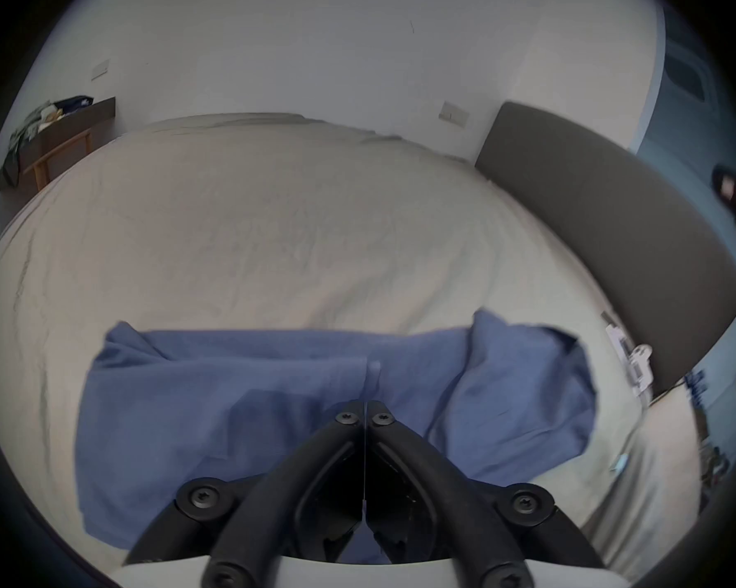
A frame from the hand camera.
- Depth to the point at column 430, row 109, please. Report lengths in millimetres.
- 988 millimetres
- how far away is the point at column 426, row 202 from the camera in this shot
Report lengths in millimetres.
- 459 millimetres
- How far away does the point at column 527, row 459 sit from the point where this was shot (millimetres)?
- 139 millimetres
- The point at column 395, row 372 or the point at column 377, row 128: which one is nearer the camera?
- the point at column 395, row 372
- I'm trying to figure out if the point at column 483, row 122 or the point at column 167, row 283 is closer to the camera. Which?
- the point at column 167, row 283
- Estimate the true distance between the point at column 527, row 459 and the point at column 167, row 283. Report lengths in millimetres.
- 366 millimetres
